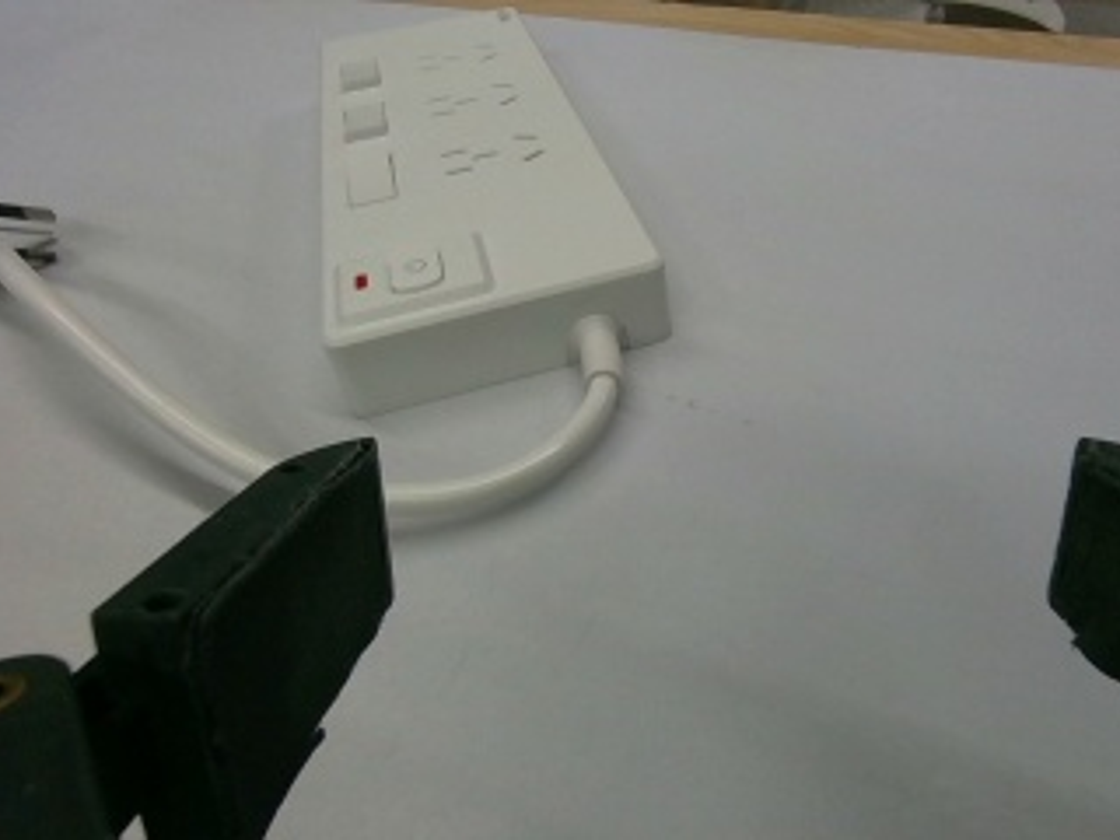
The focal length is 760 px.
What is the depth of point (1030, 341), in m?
0.197
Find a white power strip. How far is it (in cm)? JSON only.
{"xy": [488, 246], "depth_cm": 20.1}
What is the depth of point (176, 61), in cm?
38.7
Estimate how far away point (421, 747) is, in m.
0.135
